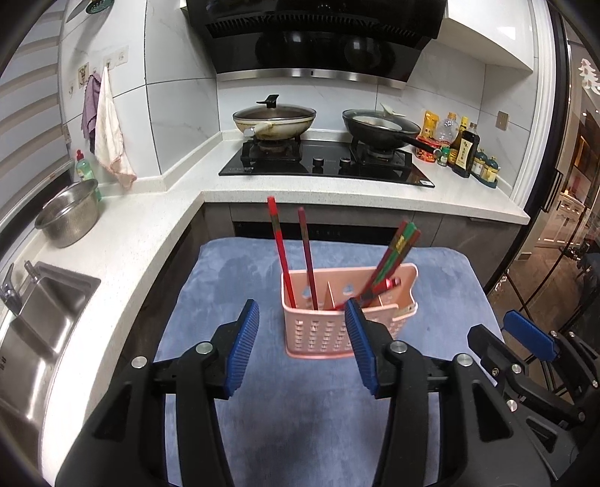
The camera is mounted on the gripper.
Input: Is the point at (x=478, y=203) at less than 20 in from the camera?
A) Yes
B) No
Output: B
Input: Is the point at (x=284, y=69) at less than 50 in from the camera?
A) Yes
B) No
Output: A
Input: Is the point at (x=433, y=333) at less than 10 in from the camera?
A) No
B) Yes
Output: A
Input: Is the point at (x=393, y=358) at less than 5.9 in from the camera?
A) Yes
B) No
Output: A
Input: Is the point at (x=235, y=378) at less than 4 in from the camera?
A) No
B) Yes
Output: B
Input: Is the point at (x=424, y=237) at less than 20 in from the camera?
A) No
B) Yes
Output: A
